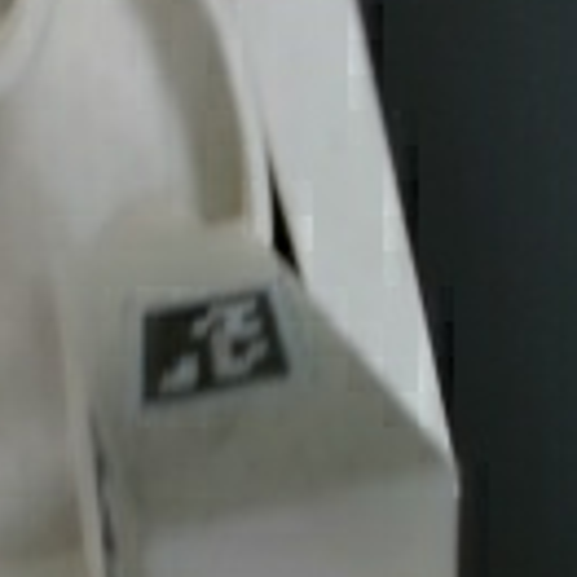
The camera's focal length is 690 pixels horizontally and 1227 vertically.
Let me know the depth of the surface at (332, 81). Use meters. The depth is 0.129 meters.
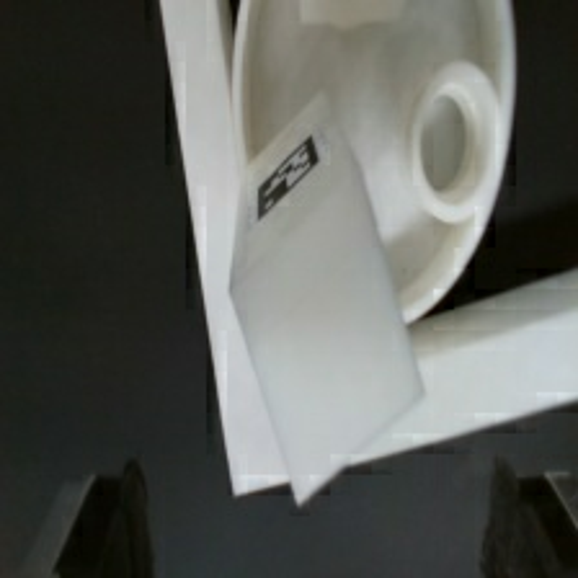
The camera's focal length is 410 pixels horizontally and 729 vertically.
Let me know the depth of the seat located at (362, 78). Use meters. The depth is 0.174 meters.
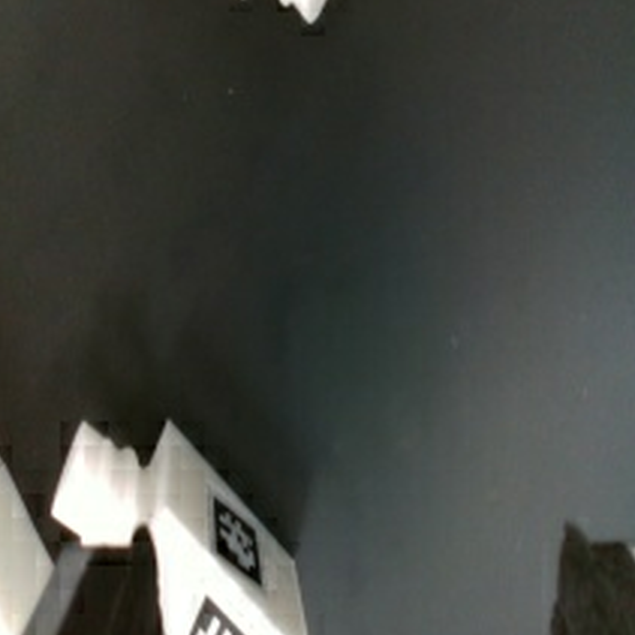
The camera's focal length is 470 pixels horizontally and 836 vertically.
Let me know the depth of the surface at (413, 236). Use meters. The depth is 0.188 meters.
